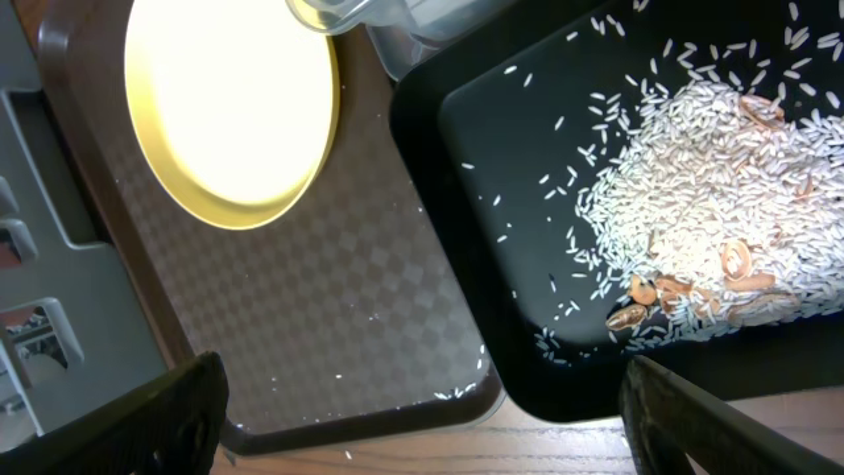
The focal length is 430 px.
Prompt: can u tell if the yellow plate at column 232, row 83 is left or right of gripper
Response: left

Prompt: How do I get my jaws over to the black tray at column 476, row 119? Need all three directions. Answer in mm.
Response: right by 31; up by 32; forward by 167

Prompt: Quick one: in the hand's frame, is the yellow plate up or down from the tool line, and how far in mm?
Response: up by 44

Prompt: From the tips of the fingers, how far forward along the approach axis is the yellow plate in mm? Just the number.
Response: 240

